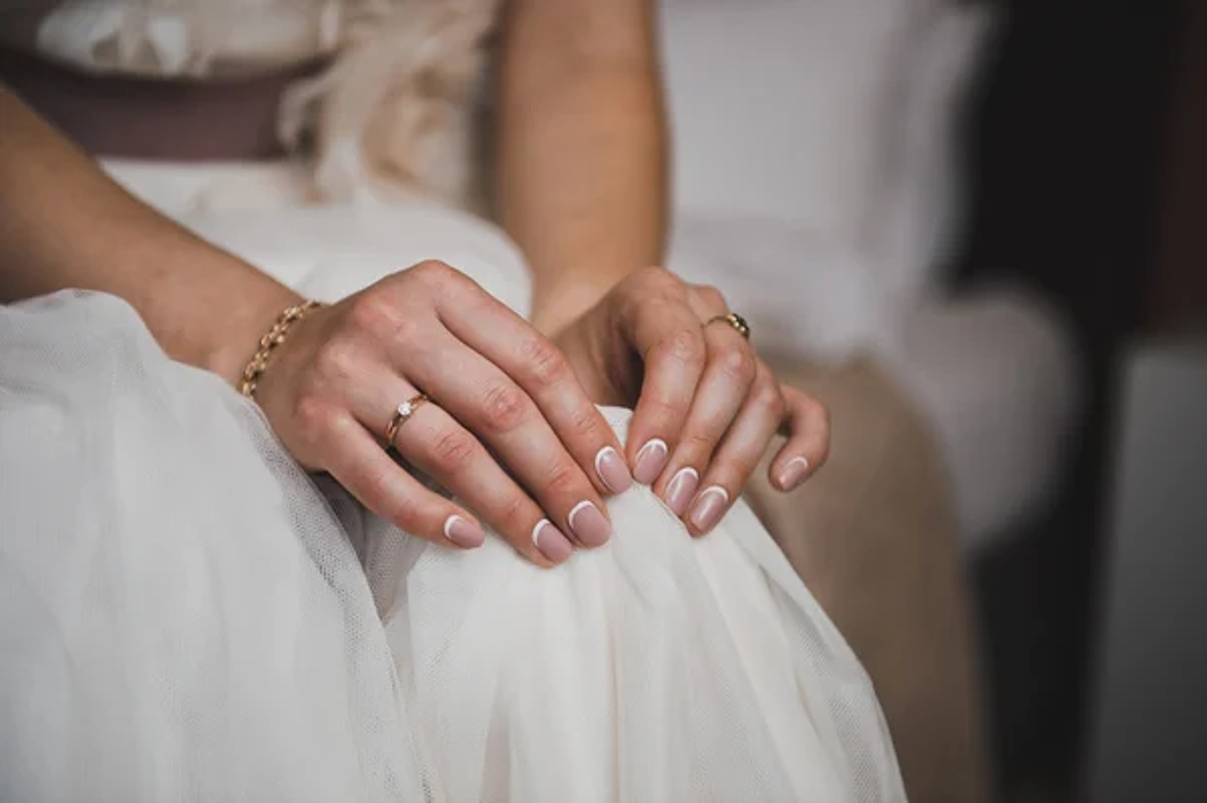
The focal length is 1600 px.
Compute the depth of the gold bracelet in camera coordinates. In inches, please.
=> ~30.3 in
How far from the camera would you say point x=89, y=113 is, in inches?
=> ~40.1 in
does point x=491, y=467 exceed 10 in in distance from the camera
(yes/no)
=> yes
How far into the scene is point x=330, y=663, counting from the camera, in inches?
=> ~26.5 in
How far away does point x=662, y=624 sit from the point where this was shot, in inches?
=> ~26.7 in
